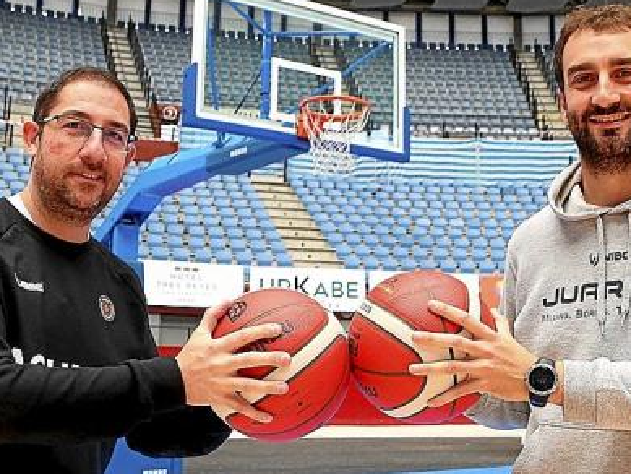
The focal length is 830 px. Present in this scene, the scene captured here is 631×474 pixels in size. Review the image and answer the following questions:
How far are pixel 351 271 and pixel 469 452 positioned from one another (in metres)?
3.98

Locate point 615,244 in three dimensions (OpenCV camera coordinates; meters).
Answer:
(0.66, 0.02, 1.84)

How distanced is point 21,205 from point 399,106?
6551 millimetres

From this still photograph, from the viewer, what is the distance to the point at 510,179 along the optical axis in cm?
1932

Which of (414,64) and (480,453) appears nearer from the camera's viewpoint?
(480,453)

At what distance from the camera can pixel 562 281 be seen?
74.5 inches

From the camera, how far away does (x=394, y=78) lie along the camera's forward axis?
27.9ft

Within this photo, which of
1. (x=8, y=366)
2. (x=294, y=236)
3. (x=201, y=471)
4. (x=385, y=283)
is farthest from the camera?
(x=294, y=236)

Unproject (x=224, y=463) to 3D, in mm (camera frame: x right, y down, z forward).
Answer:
(-913, 2272, 8321)

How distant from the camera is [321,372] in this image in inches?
71.4

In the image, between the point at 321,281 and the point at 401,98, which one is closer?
the point at 401,98

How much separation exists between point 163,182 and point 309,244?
9.62 m

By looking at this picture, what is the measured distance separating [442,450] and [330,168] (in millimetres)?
4334

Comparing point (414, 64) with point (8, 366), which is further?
point (414, 64)

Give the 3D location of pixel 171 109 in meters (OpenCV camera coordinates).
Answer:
(-3.26, -2.87, 18.72)

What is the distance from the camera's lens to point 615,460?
5.62 ft

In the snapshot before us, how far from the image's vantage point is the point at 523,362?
1.53 meters

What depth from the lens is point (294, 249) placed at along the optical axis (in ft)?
51.2

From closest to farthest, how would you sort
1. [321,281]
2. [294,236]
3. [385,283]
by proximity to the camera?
[385,283]
[321,281]
[294,236]

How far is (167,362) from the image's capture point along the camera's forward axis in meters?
1.59

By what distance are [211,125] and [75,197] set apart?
465 cm

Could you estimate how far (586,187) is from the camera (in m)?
1.95

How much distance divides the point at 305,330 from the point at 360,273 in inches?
462
